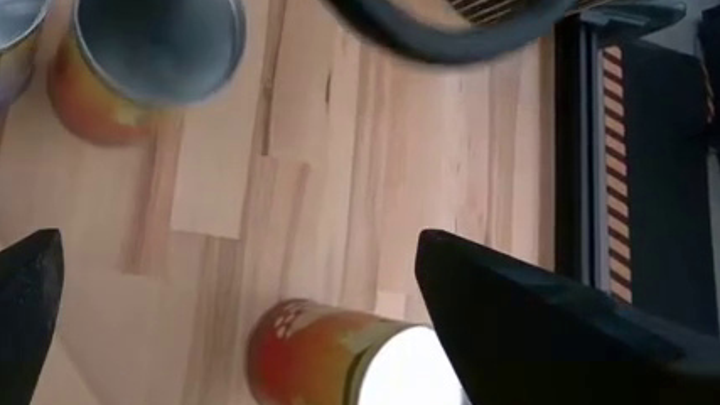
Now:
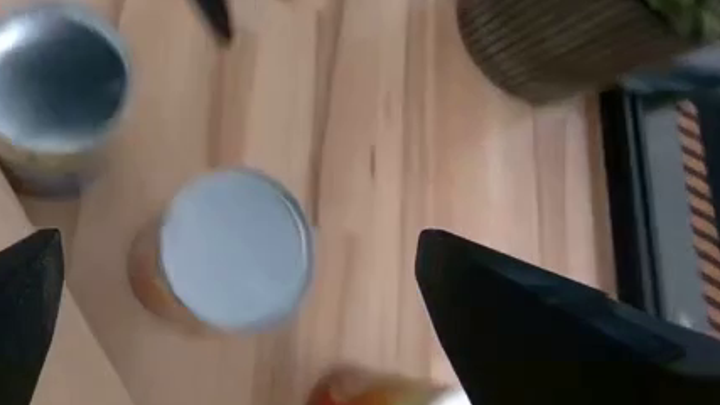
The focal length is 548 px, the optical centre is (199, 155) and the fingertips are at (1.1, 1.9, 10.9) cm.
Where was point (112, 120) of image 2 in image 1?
[34, 20]
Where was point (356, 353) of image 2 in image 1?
[302, 288]
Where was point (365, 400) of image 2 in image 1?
[310, 334]
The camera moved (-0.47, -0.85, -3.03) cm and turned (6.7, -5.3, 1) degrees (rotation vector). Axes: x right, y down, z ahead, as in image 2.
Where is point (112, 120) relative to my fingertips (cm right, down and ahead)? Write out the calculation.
Same point in image 1: (34, 20)
Lens distortion: small
With the camera's turn undone = (34, 20) rotated by (-6.7, 5.3, -1) degrees = (89, 91)
Disparity in y = 91 - 120 = -29 px
Pixels from centre = 91 - 155 = -64 px
Depth = (focal length × move down - pixels from centre × move ahead) / disparity = (548 × (-0.85) - (-64) × (-3.03)) / (-29) = (-465.8 - 193.92) / (-29) = -659.72 / (-29) = 22.7 cm
Right of the camera = (x - centre x) × depth / focal length = (112 - 199) × 22.7 / 548 = -3.6 cm
Down from the camera = (y - centre y) × depth / focal length = (120 - 155) × 22.7 / 548 = -1.4 cm
Offset = (right, down, depth) - fingertips = (-3.6, -1.4, 22.7) - (1.1, 1.9, 10.9) = (-4.7, -3.3, 11.8) cm
Between the fingers? no
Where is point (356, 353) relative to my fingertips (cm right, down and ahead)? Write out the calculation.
Same point in image 1: (302, 288)
Lens distortion: small
With the camera's turn undone = (302, 288) rotated by (-6.7, 5.3, -1) degrees = (364, 360)
Disparity in x = 364 - 356 = 8 px, too small to triangulate
Depth by eye ≈ 33.4 cm
Right of the camera = (x - centre x) × depth / focal length = (356 - 199) × 33.4 / 548 = 9.6 cm
Down from the camera = (y - centre y) × depth / focal length = (353 - 155) × 33.4 / 548 = 12.1 cm
Offset = (right, down, depth) - fingertips = (9.6, 12.1, 33.4) - (1.1, 1.9, 10.9) = (8.5, 10.2, 22.5) cm
Between the fingers? no
